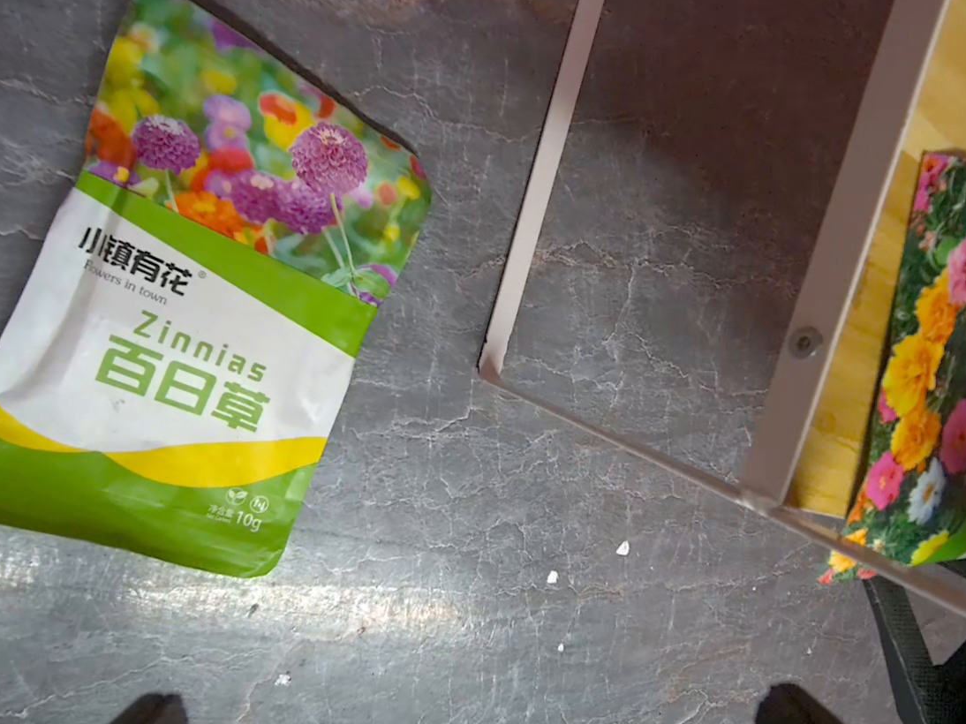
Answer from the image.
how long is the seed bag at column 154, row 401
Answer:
Roughly 17.3 centimetres at its longest.
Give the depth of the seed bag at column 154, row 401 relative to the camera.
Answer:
Looks like 21.7 centimetres.
